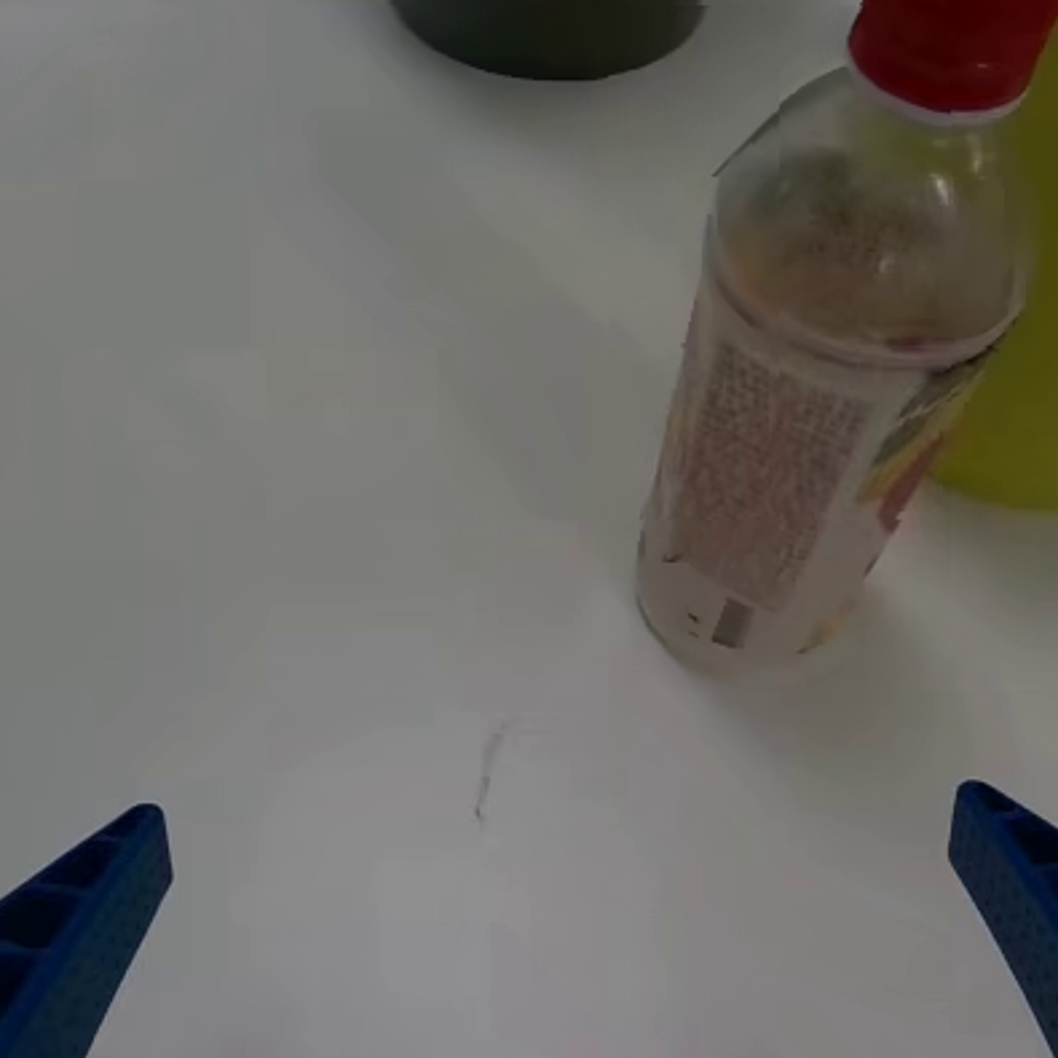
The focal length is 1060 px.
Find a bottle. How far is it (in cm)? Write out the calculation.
Position in the image: (853, 279)
Edge pixels: (705, 249), (1014, 316)
Size in pixels = √((1014 − 705)² + (316 − 249)²) = 316 px
Actual size ≈ 6.2 cm
Depth = focal length × actual size ÷ size in pixels = 1060 × 6.2 ÷ 316 = 20.8 cm
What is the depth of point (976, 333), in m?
0.203
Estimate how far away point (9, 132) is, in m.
0.437
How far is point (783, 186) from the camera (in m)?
0.198
